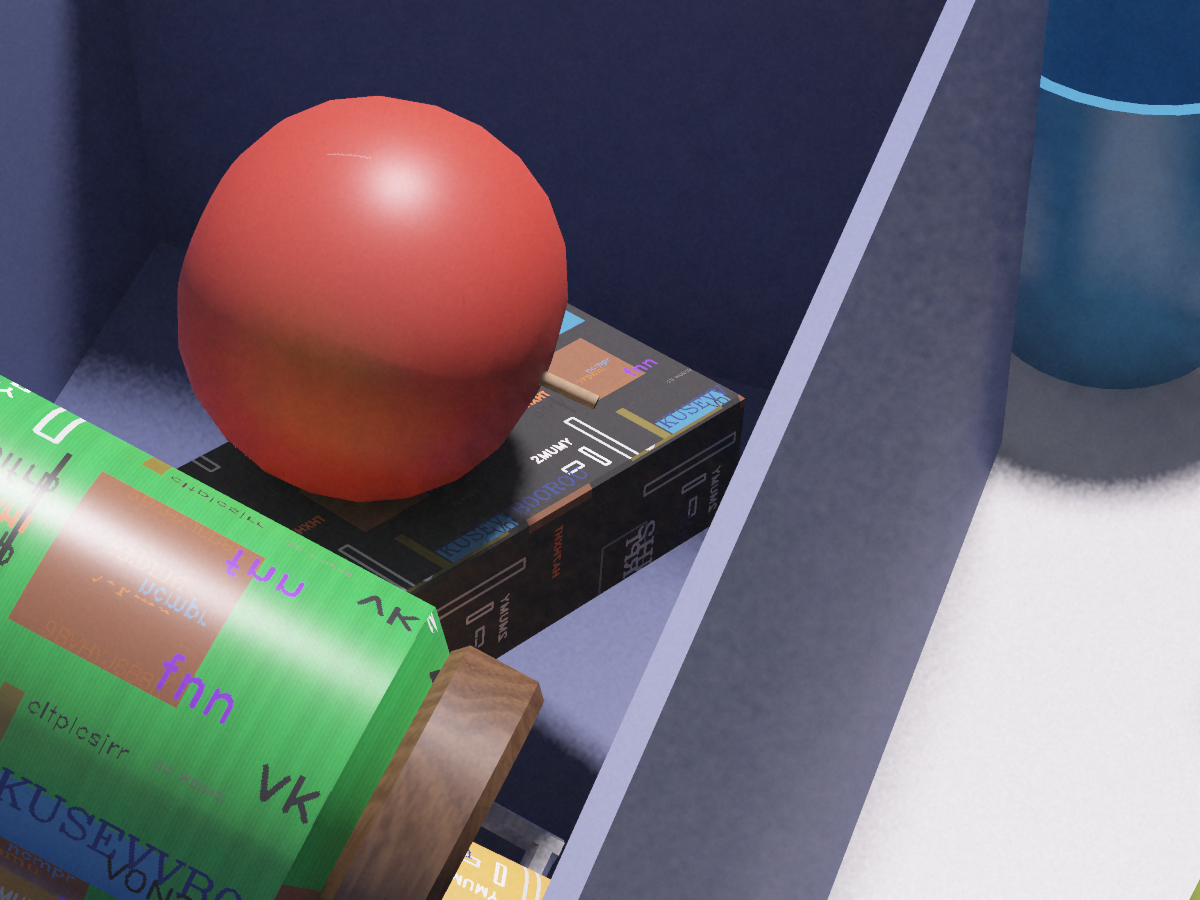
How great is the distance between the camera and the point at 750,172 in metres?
0.703

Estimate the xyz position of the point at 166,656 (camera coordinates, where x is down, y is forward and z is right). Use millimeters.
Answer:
(28, 464, -58)

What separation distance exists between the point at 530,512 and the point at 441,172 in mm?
67

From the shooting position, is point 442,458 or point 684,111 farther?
point 684,111

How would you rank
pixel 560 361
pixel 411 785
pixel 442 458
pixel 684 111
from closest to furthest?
pixel 411 785, pixel 442 458, pixel 560 361, pixel 684 111

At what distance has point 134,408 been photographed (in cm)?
74.4

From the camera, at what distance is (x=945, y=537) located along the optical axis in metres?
0.691

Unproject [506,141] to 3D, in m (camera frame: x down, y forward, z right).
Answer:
(-0.064, 0.721, -0.020)

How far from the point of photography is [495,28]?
69.9cm

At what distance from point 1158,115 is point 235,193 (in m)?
0.208

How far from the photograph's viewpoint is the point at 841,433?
0.550 meters

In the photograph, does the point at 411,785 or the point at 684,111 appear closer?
the point at 411,785

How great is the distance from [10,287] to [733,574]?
0.861 ft

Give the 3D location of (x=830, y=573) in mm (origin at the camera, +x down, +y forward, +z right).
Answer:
(20, 572, 38)

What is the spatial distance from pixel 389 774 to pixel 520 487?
13.3cm

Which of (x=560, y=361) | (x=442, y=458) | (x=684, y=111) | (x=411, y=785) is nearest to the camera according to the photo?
(x=411, y=785)

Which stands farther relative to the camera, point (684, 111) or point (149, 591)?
point (684, 111)

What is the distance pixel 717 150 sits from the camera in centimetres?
70.2

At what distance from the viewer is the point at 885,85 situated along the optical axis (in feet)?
2.213

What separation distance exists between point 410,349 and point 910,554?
14.2 cm

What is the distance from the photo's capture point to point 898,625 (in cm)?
65.9

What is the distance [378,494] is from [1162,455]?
0.747 ft

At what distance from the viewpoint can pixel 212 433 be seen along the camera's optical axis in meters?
0.738
